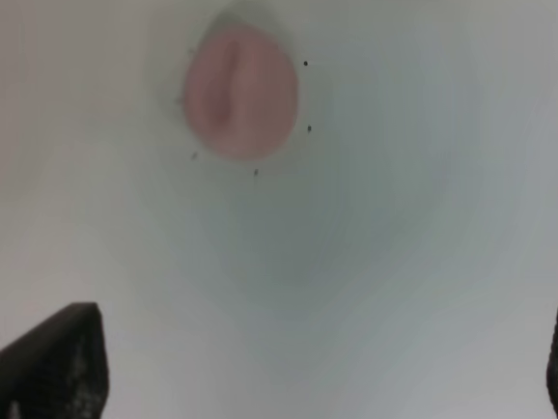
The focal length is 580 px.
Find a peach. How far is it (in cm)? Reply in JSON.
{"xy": [242, 92], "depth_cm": 32.1}
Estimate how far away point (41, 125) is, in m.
0.322
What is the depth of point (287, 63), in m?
0.326
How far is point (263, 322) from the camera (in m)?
0.309
